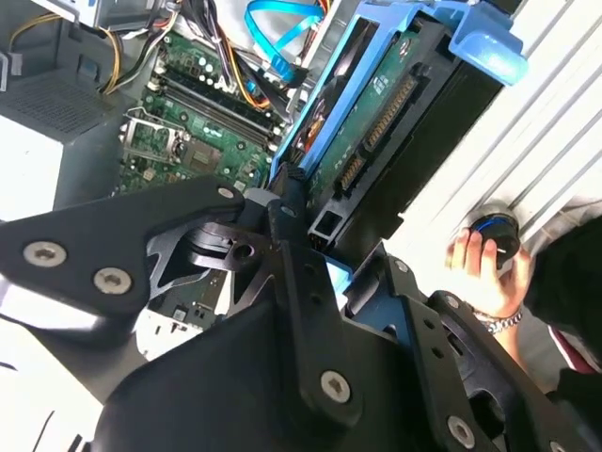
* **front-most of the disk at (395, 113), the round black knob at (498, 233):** The disk
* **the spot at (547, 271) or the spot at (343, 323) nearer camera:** The spot at (343, 323)
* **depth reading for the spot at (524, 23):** 0.386 m
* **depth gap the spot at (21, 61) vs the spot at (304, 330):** 0.283 m
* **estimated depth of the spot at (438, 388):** 0.074 m
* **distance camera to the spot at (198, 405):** 0.058 m
